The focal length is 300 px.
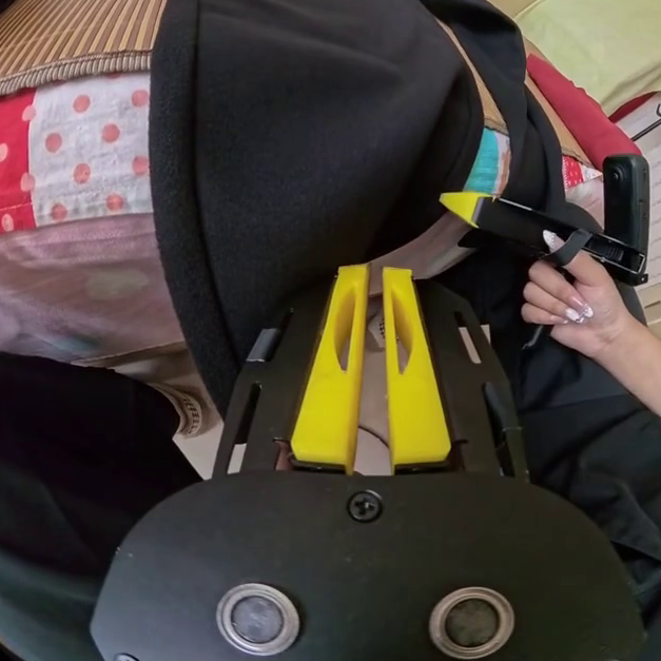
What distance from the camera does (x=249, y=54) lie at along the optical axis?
0.11m

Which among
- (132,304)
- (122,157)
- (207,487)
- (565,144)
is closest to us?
(207,487)

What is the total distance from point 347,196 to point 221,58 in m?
0.10

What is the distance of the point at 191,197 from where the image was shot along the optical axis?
0.378ft

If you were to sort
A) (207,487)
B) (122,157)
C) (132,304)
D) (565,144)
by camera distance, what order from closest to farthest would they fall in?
1. (207,487)
2. (122,157)
3. (132,304)
4. (565,144)

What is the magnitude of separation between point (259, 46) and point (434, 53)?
171mm

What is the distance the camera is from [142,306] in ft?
0.81

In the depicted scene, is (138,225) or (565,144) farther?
(565,144)

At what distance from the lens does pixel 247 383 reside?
3.31 inches

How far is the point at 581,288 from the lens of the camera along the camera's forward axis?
7.04 inches

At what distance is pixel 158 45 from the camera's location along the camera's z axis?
0.299 ft

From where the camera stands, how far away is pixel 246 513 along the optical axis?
5.3cm

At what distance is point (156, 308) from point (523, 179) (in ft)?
1.36

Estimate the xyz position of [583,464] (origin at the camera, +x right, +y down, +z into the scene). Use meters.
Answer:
(0.242, 0.150, 0.217)

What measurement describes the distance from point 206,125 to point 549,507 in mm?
180

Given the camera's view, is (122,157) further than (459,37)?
No

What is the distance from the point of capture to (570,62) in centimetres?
88.4

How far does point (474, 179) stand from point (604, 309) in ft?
0.55

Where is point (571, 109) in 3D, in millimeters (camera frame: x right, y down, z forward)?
(538, -484, 394)

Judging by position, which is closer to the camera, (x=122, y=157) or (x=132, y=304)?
(x=122, y=157)

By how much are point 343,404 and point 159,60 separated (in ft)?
0.56

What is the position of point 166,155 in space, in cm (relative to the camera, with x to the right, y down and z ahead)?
(-7.6, -7.1, 10.6)

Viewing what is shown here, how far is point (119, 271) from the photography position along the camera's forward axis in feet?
0.57
